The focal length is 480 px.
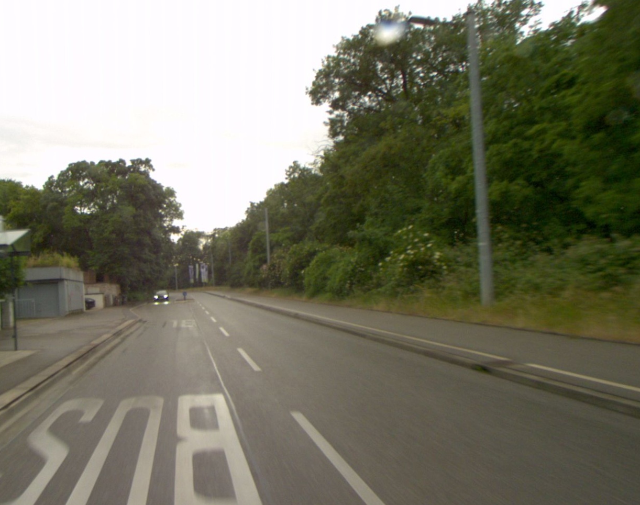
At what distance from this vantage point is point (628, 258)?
43.8 feet

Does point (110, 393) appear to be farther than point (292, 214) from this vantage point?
No

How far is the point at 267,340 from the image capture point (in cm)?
1391

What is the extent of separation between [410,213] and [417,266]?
293 inches

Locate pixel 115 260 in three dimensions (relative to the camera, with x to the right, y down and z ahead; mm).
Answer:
(-22940, 744, 49793)

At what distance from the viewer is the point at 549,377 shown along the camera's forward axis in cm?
809

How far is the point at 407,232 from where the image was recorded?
2437 centimetres

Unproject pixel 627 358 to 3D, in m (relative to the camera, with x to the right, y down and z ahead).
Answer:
(4.78, 1.80, 9.47)

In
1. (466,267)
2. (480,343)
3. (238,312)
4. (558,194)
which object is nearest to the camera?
(480,343)

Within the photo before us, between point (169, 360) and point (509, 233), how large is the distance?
1383 cm

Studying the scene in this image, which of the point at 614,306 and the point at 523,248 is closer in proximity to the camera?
the point at 614,306

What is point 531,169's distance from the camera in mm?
20152

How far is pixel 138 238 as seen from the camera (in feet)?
191

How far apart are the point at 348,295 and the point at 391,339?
12.7m

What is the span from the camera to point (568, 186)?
765 inches

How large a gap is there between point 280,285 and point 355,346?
35.2 m

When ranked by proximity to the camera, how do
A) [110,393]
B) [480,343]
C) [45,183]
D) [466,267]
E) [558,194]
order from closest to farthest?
[110,393] < [480,343] < [466,267] < [558,194] < [45,183]

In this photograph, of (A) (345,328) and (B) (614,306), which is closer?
(B) (614,306)

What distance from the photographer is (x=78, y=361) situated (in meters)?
8.84

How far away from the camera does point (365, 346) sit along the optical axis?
12392mm

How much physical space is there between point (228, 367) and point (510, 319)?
7.52 meters

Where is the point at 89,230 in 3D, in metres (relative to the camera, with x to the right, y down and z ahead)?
(-28.27, -2.99, 53.99)

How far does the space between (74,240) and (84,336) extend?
43.1 metres
